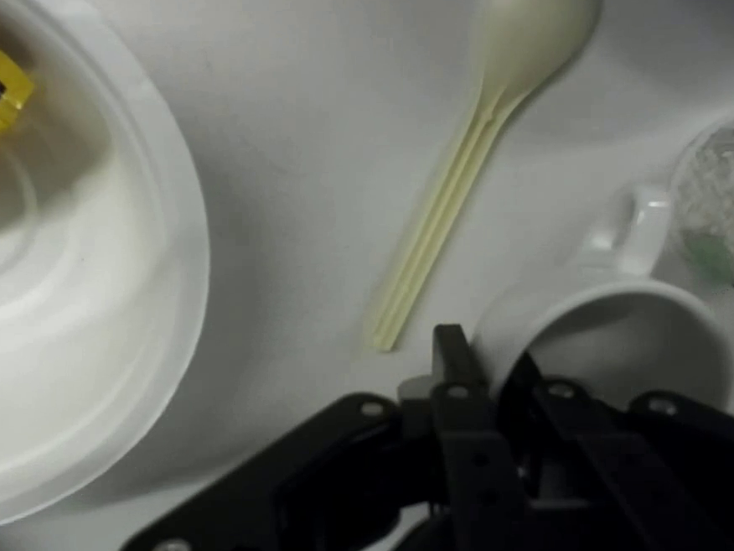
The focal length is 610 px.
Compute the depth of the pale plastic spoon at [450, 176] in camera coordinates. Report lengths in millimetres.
207
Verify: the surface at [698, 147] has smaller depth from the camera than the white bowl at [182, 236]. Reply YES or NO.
NO
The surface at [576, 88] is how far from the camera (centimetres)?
20.6
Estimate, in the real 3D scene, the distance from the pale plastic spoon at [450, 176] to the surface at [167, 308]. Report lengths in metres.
0.102
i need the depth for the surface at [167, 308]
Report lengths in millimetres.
157
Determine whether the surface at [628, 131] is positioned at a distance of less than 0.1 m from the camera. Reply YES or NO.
NO
